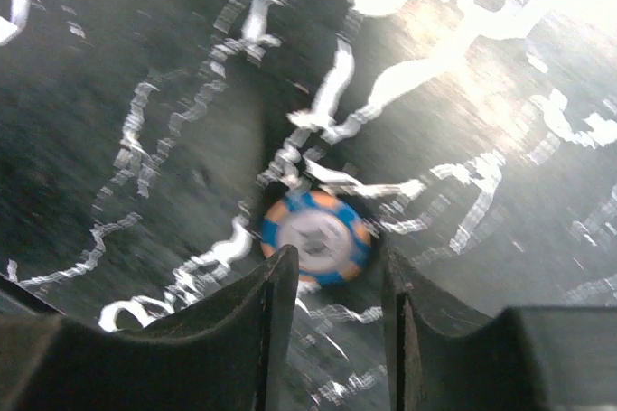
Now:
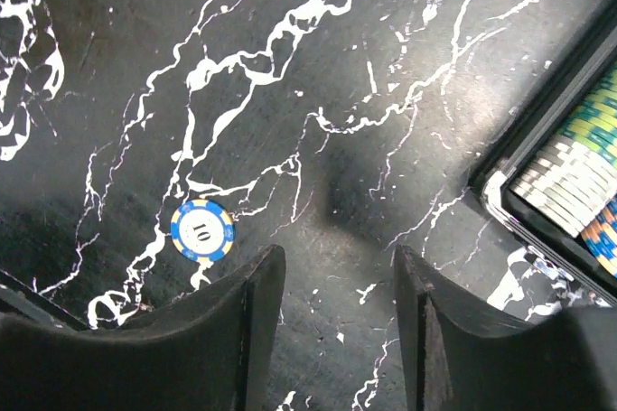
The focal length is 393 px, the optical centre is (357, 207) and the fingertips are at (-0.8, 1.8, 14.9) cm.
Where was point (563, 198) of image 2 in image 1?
out of view
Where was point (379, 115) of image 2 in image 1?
out of view
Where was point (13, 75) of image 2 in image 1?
out of view
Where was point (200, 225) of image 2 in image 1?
[313, 231]
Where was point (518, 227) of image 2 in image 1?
out of view
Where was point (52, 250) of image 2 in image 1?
[49, 226]
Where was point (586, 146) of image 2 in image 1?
out of view
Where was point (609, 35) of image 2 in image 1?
out of view
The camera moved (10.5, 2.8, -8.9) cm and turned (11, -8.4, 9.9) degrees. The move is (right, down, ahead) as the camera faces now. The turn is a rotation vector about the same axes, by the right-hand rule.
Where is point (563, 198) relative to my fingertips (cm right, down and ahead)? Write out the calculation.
In image 1: out of view, so can't triangulate
Estimated depth ≈ 17.7 cm
Right of the camera = (x − centre x) × depth ÷ focal length = (563 − 357) × 17.7 ÷ 393 = 9.3 cm
Down from the camera = (y − centre y) × depth ÷ focal length = (198 − 207) × 17.7 ÷ 393 = -0.4 cm
Offset = (right, down, depth) − fingertips = (9.3, -0.4, 17.7) − (-0.8, 1.8, 14.9) = (10.1, -2.2, 2.8) cm
Would closing now pinch that exact spot? no
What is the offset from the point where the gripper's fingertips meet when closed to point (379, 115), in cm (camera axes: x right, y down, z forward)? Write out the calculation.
In image 1: out of view, so can't triangulate
Estimated depth ≈ 22.0 cm
Right of the camera = (x − centre x) × depth ÷ focal length = (379 − 357) × 22.0 ÷ 393 = 1.2 cm
Down from the camera = (y − centre y) × depth ÷ focal length = (115 − 207) × 22.0 ÷ 393 = -5.2 cm
Offset = (right, down, depth) − fingertips = (1.2, -5.2, 22.0) − (-0.8, 1.8, 14.9) = (2.0, -7.0, 7.1) cm
Would closing now pinch that exact spot? no
